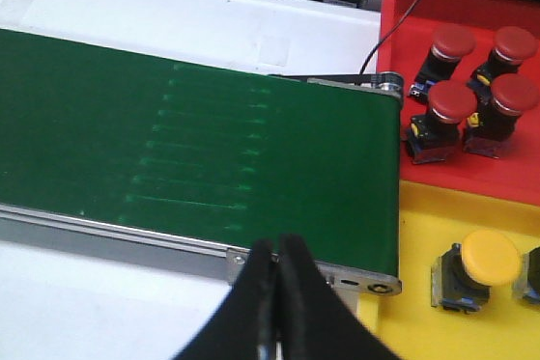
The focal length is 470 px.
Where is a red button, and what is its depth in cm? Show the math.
Location: (515, 42)
Edge pixels: (495, 43), (537, 43)
Size in pixels = 537 - 495 = 42 px
True size ≈ 3.5 cm
Distance from the camera = focal length × true size / size in pixels = 470 × 3.5 / 42 = 39.2 cm
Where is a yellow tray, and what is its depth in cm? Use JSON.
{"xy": [515, 344], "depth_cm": 34.6}
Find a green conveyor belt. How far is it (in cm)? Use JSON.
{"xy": [84, 131], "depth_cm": 34.3}
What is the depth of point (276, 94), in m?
0.37
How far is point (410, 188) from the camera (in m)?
0.39
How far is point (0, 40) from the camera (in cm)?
38.5
